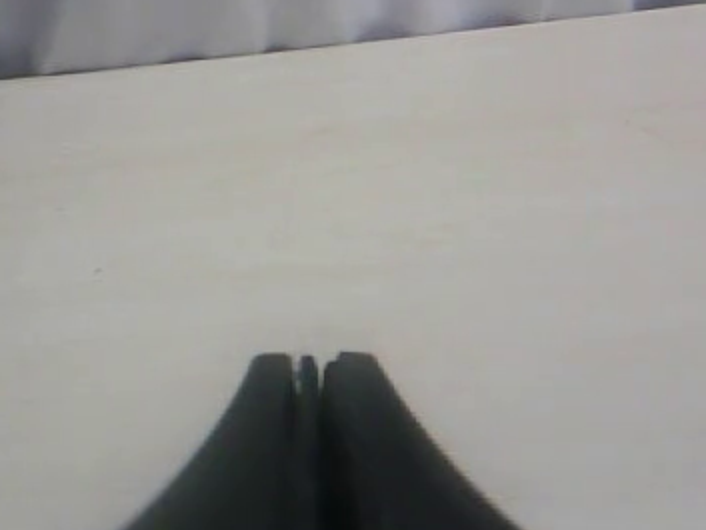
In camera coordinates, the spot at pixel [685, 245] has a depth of 45.6 centimeters.
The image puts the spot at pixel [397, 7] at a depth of 66.0 centimeters.
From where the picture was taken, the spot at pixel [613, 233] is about 46.7 centimeters away.
